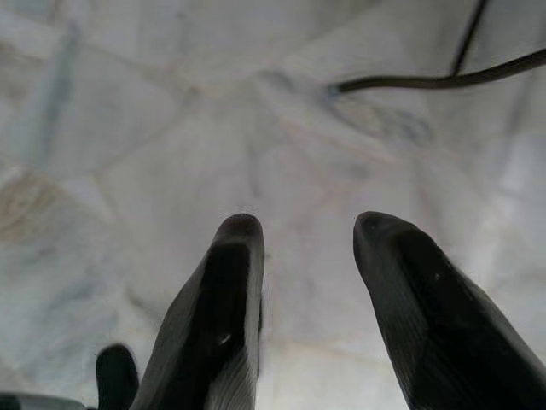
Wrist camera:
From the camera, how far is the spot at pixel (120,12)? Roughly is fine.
86 centimeters

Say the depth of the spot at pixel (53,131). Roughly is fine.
82 centimeters

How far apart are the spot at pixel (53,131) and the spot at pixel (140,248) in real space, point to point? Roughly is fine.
39 centimeters

